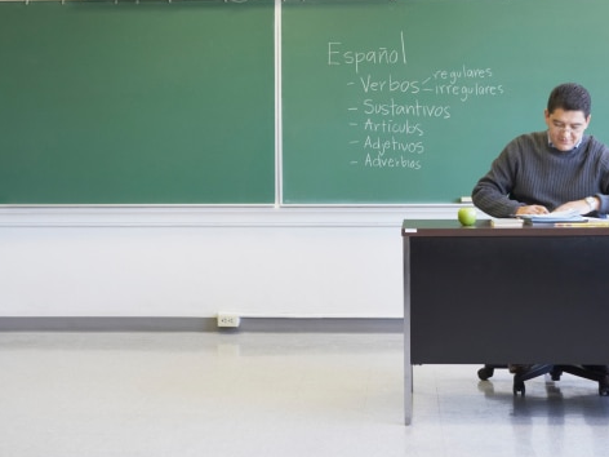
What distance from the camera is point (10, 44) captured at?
21.8ft

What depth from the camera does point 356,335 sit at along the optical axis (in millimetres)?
6555

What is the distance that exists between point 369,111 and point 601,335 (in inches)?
103

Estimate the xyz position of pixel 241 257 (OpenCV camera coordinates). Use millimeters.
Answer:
(-396, 184, 6639)

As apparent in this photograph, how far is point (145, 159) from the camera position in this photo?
6612 mm

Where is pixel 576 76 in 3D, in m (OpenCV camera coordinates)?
(1.65, -0.92, 6.34)

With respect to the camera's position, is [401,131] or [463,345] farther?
[401,131]

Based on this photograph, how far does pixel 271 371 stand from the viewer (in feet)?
18.0

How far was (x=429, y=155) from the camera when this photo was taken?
6438 millimetres

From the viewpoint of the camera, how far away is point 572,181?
4.66 metres

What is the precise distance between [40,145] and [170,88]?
0.91 m

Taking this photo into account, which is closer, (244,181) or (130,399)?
(130,399)

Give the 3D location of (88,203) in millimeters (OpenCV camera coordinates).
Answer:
(-1370, -160, 6657)

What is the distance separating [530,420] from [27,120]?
385 cm

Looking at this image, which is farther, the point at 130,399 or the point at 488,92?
the point at 488,92

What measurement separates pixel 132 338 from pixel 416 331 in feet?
8.72

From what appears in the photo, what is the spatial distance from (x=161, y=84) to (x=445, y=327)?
302cm

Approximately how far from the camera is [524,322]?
4.28m

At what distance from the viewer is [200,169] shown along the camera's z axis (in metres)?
6.59

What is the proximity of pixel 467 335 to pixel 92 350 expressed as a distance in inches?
104

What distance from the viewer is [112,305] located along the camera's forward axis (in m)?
6.75
